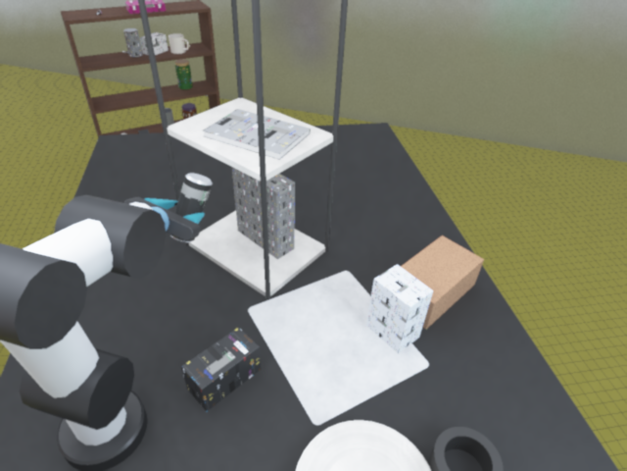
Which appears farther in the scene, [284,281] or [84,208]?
[284,281]

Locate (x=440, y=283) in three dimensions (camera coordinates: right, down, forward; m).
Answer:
(0.275, 0.103, 0.967)

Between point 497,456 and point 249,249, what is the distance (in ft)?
2.284

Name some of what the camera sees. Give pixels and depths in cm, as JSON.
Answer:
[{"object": "box", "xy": [276, 211], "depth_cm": 101.1}]

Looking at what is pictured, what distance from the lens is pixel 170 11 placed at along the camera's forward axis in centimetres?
213.3

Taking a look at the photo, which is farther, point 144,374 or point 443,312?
point 443,312

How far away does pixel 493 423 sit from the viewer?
81.5cm

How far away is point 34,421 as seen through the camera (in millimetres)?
786

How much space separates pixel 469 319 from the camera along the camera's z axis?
1.002m

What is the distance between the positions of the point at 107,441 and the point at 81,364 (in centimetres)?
19.9

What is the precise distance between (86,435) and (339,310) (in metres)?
0.535

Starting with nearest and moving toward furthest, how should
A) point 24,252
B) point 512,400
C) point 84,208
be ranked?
point 24,252, point 84,208, point 512,400

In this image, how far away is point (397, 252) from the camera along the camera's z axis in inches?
45.94

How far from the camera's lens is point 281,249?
3.604 ft

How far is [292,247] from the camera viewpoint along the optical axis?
1.130 metres

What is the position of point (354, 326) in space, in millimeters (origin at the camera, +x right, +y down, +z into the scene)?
(89, 198, 973)

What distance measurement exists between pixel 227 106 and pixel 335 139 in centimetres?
28.1

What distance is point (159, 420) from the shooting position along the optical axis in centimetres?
79.6
